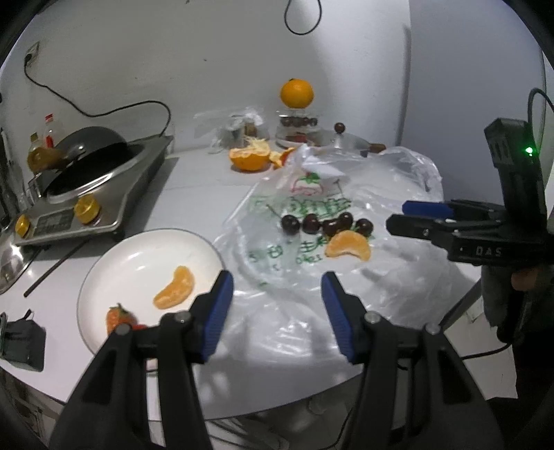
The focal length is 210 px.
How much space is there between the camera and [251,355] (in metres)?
0.161

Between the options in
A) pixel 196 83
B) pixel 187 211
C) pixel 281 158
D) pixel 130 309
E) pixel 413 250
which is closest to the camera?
pixel 130 309

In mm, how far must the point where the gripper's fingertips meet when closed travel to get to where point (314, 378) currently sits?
103

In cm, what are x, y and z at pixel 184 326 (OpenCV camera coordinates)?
(-3.5, 3.9, 6.9)

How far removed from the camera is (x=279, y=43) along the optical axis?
504 millimetres

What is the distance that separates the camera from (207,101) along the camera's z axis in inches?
22.17

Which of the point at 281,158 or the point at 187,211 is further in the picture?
the point at 281,158

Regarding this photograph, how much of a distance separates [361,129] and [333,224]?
2.292ft

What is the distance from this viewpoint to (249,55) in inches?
20.07

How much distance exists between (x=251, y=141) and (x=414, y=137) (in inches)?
21.01

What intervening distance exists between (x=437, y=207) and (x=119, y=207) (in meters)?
0.381

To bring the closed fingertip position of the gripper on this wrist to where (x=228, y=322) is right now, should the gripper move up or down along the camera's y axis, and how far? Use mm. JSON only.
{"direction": "down", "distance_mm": 61}

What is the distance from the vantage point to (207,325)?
0.244 ft

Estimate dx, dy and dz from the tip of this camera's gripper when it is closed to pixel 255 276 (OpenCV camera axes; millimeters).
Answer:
(-23, 25, 105)

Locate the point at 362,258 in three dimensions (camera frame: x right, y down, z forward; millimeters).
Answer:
(112, 45, 258)

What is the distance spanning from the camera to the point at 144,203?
36.6 cm

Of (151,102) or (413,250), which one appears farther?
(151,102)

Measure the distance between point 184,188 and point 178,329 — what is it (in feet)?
1.307

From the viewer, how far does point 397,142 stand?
0.872 meters

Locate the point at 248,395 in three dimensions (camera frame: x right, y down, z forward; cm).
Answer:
(-2.3, 14.1, 13.1)

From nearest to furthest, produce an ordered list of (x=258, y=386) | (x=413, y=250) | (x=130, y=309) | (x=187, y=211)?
(x=258, y=386) < (x=130, y=309) < (x=413, y=250) < (x=187, y=211)

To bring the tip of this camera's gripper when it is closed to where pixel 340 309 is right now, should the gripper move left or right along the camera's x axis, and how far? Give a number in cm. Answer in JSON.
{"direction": "right", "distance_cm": 2.8}

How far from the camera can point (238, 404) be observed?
0.124 metres

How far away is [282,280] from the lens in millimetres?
232

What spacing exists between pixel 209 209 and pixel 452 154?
65.7cm

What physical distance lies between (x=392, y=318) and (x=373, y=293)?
1.53 inches

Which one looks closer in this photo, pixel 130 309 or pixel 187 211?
pixel 130 309
